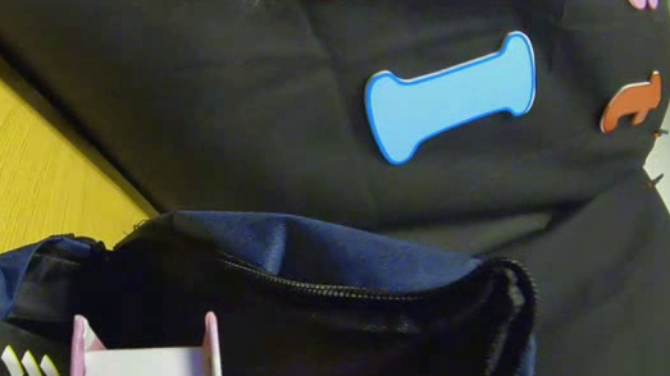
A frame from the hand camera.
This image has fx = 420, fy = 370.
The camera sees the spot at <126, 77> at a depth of 37.8 centimeters.
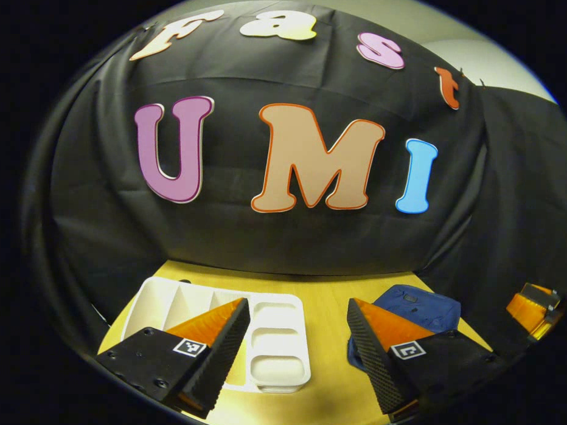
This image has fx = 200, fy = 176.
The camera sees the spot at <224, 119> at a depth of 40.4 centimeters.
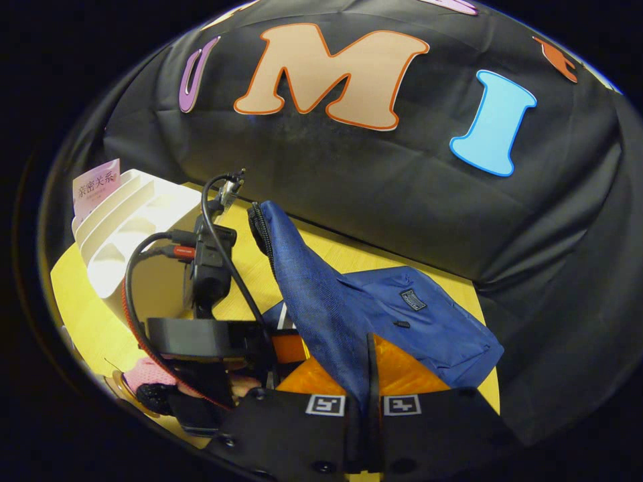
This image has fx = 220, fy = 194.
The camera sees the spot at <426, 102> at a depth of 32.2 centimeters.
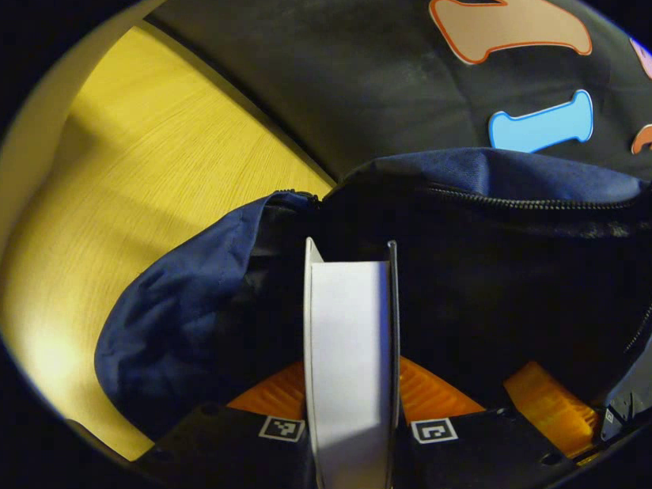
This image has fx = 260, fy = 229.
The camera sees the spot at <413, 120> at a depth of 35.6 centimeters.
